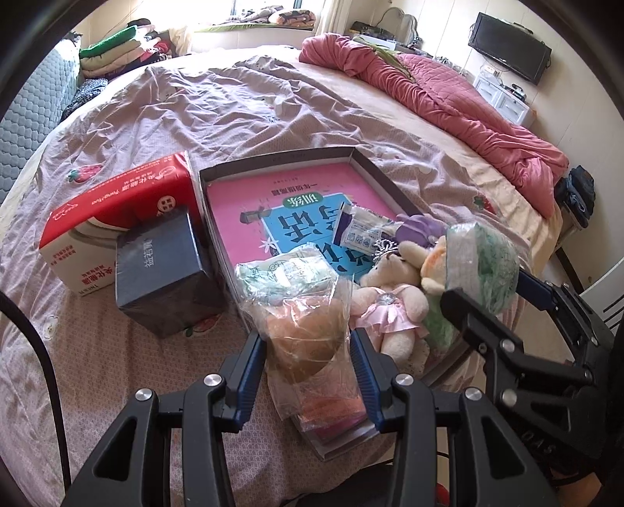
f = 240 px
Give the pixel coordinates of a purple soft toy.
(x=419, y=229)
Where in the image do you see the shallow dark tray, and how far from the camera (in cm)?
(x=281, y=158), 28cm
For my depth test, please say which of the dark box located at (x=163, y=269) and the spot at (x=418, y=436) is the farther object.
dark box located at (x=163, y=269)
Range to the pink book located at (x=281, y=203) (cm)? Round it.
26
